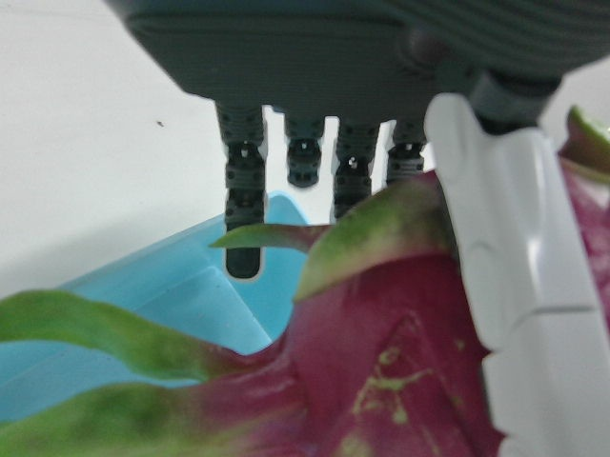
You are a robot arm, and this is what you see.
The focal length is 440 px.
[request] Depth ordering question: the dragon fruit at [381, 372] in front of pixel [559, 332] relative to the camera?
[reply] no
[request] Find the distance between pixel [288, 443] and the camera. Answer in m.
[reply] It's roughly 0.097 m from the lens.
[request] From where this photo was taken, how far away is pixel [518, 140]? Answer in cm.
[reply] About 7.2 cm.
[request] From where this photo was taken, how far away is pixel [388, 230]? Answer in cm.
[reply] Approximately 9.5 cm.
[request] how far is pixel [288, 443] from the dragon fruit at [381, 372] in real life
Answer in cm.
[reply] Best guess: 2.7 cm.
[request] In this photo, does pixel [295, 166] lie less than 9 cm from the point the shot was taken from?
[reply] no
